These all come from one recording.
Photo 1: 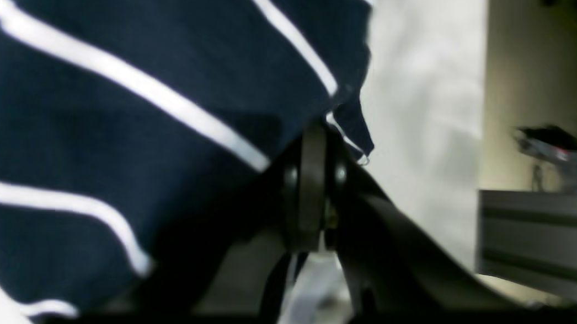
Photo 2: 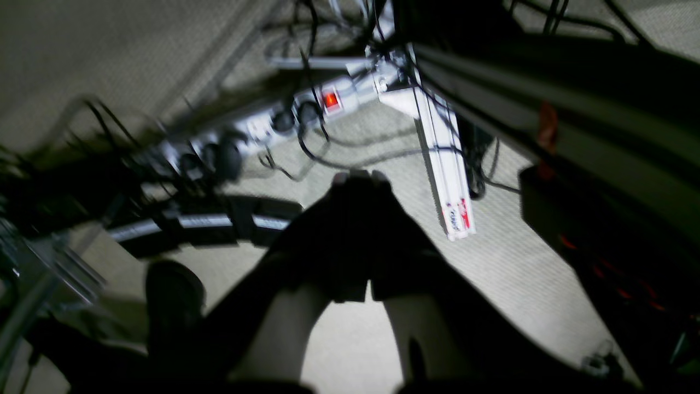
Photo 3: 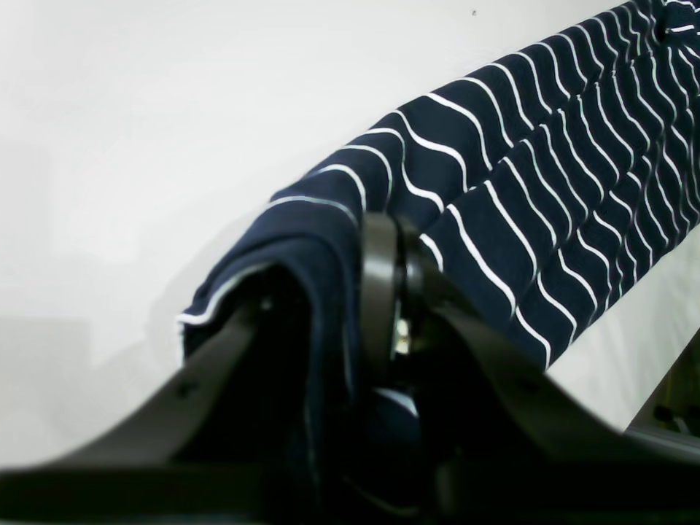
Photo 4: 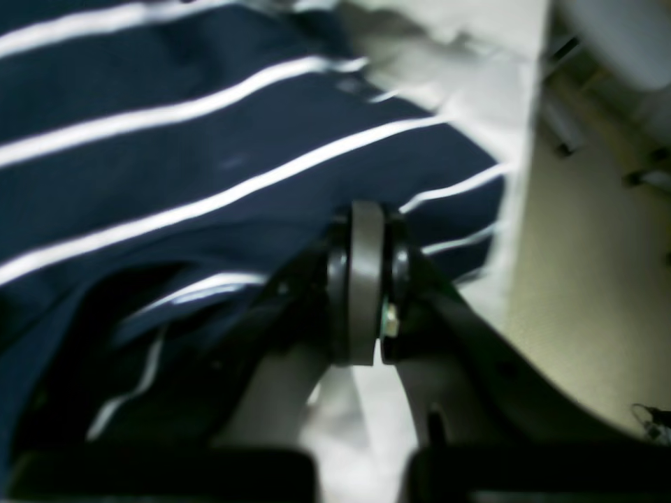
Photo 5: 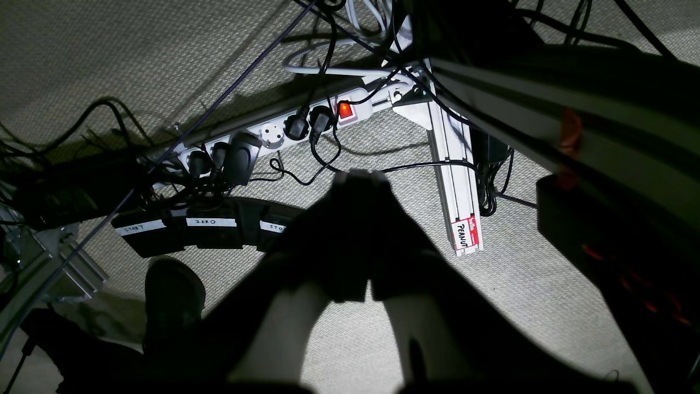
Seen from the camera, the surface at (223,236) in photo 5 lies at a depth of 54.9cm.
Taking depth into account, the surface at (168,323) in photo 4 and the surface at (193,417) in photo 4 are 9.3cm apart.
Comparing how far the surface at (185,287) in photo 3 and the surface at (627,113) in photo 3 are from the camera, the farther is the surface at (627,113) in photo 3.
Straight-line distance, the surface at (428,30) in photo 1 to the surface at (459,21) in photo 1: 2.4cm.
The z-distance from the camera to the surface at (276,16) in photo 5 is 40.2cm.
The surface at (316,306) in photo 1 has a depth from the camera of 12.6cm.
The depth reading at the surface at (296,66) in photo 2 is 43.3cm.
